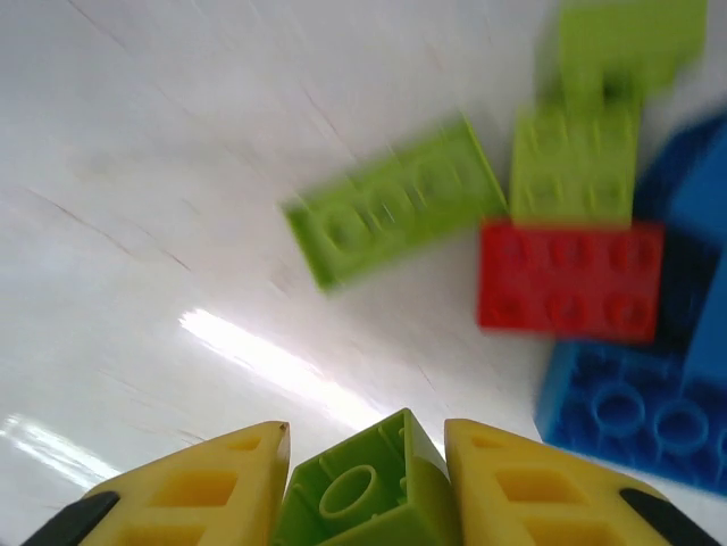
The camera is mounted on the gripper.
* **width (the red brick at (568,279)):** 3.0 centimeters
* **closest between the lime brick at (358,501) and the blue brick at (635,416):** The lime brick
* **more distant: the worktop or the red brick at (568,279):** The worktop
